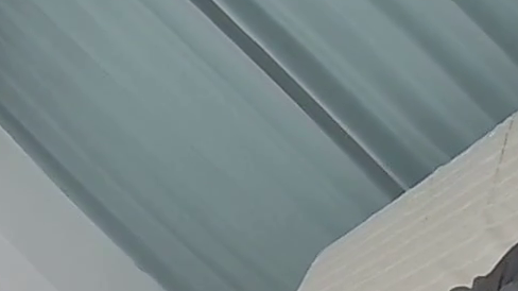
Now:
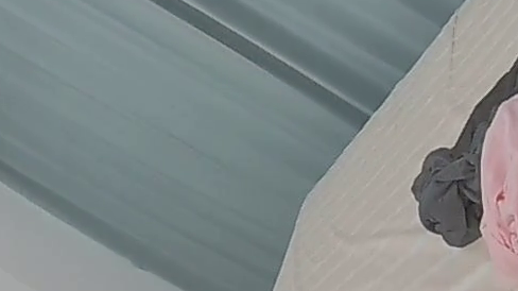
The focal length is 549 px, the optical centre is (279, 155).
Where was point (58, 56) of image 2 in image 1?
[110, 51]
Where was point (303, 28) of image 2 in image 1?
[356, 86]
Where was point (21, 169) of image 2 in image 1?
[49, 147]
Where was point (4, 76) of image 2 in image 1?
[53, 56]
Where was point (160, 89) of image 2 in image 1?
[203, 108]
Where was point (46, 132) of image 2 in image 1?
[81, 119]
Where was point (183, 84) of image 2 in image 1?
[226, 109]
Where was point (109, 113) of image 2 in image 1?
[147, 117]
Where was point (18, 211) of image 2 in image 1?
[36, 187]
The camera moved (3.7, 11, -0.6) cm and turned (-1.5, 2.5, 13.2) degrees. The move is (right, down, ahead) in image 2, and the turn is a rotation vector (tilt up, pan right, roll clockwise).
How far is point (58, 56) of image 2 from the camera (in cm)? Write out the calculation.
In image 1: (110, 51)
Lens distortion: too large to triangulate
Depth by eye ≈ 226.7 cm
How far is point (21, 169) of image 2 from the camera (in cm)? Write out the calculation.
In image 1: (49, 147)
Lens distortion: too large to triangulate
Depth by eye ≈ 280.4 cm
